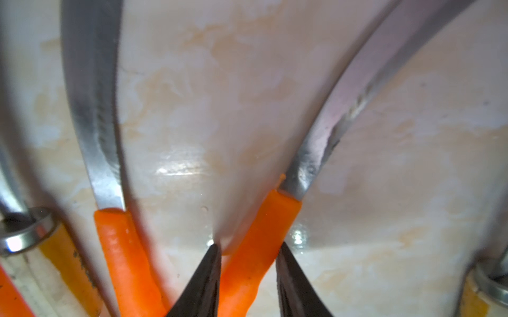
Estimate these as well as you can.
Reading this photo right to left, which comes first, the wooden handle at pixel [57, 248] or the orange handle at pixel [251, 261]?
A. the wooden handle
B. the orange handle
B
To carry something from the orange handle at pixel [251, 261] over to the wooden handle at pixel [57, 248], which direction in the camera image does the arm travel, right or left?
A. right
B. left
B
